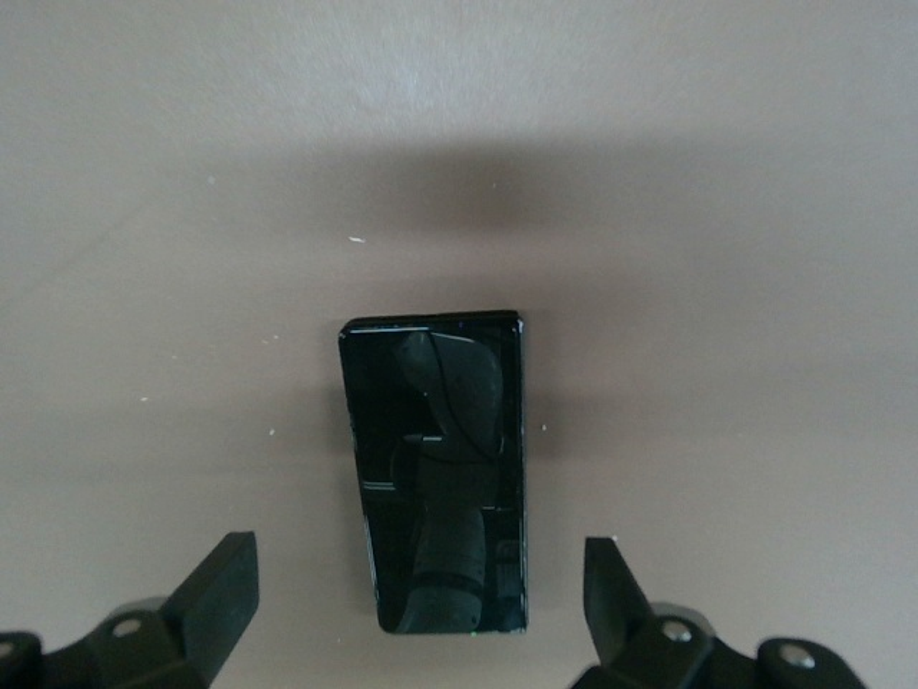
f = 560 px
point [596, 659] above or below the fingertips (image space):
below
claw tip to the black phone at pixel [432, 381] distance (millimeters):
70
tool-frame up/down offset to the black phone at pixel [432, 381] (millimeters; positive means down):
-40
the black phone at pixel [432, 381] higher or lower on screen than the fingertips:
higher
